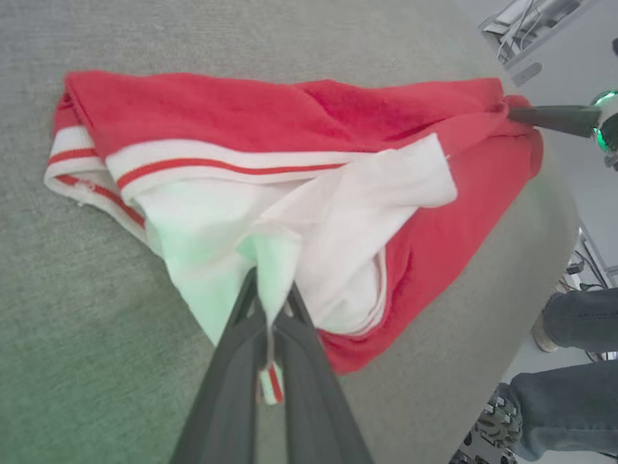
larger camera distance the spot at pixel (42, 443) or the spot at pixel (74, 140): spot at pixel (74, 140)
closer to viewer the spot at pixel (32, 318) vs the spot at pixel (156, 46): spot at pixel (32, 318)
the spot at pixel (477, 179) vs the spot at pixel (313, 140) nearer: spot at pixel (313, 140)
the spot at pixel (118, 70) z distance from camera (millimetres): 160
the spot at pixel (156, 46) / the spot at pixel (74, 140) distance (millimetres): 91
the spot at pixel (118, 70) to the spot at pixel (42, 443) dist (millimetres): 176
